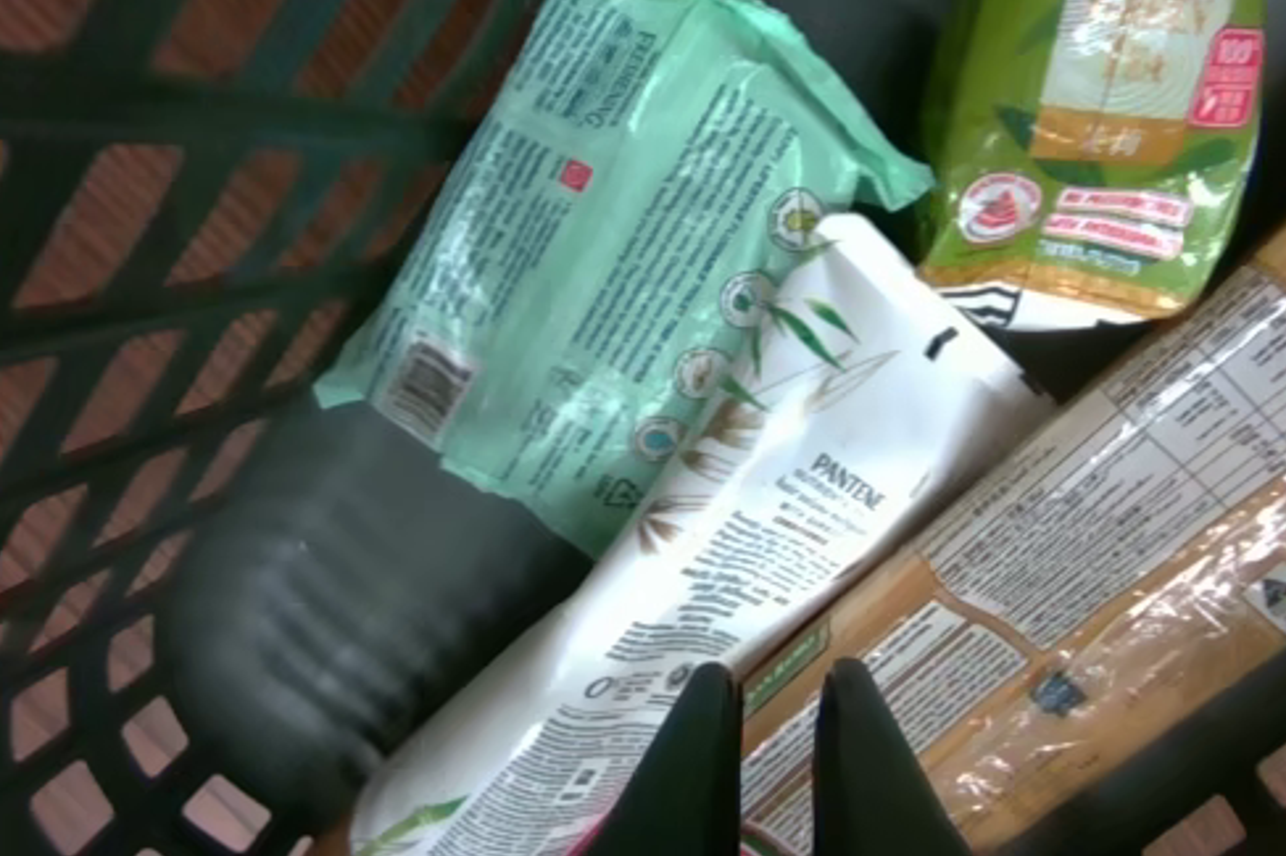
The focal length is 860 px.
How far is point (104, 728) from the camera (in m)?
0.209
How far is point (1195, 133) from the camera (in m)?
0.136
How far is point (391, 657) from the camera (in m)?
0.236
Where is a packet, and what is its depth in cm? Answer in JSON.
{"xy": [675, 140], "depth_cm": 16.0}
